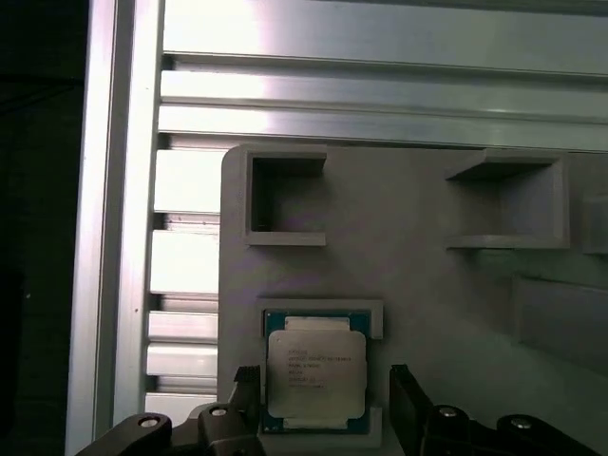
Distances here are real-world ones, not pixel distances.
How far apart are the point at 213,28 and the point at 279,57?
0.037m

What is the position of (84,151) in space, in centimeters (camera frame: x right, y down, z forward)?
(-10.7, -4.0, 18.4)

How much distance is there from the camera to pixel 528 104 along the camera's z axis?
0.191 m

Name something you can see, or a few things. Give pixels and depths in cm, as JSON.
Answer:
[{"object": "cpu", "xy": [315, 374], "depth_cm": 16.1}]

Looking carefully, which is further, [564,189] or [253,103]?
[253,103]

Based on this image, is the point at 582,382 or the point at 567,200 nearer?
the point at 567,200

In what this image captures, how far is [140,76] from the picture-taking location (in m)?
0.187

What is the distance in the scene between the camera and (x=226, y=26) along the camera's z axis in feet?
0.617

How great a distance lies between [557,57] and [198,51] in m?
0.182

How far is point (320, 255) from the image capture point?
0.177 meters

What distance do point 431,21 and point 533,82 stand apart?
61 mm

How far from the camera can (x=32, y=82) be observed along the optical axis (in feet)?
3.287

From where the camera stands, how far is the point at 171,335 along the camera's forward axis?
0.185 meters

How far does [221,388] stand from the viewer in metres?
0.169

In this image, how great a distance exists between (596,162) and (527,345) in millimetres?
95

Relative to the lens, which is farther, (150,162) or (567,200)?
(150,162)

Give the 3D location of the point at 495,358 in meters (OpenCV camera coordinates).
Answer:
(0.093, 0.061, 0.179)

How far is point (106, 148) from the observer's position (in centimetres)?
18.5
